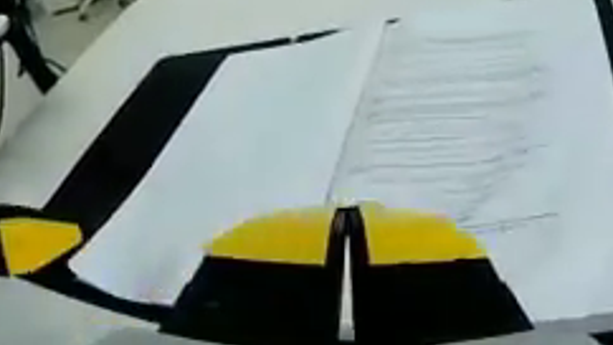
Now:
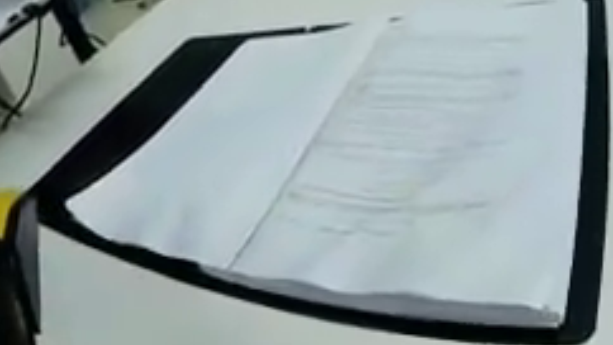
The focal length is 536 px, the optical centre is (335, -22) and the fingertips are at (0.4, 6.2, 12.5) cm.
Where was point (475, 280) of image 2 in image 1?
[568, 295]
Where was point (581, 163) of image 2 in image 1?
out of view
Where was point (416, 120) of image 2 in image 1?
[447, 131]
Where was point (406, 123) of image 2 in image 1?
[437, 135]
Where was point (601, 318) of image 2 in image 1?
out of view
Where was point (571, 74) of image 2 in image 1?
[595, 66]
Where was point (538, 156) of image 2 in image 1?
[587, 156]
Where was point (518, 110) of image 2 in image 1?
[552, 109]
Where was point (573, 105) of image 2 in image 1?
[606, 98]
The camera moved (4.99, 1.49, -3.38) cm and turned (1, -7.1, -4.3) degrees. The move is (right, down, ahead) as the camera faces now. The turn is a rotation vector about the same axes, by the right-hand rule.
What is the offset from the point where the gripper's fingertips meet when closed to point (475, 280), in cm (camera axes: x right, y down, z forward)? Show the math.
Same point in image 1: (568, 295)
Lens distortion: too large to triangulate
Depth by eye ≈ 21.5 cm
Right of the camera ≈ 6.5 cm
Down from the camera ≈ 14.0 cm
From the fingertips = (right, down, depth) - fingertips = (6.5, 14.0, 21.5) - (0.4, 6.2, 12.5) = (6.1, 7.8, 9.0) cm
Between the fingers? no
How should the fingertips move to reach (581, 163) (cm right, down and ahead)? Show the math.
Same point in image 1: out of view, so can't triangulate
Depth by eye ≈ 26.3 cm
Right of the camera ≈ 13.6 cm
Down from the camera ≈ 10.3 cm
From the fingertips = (right, down, depth) - fingertips = (13.6, 10.3, 26.3) - (0.4, 6.2, 12.5) = (13.2, 4.1, 13.8) cm
Between the fingers? no
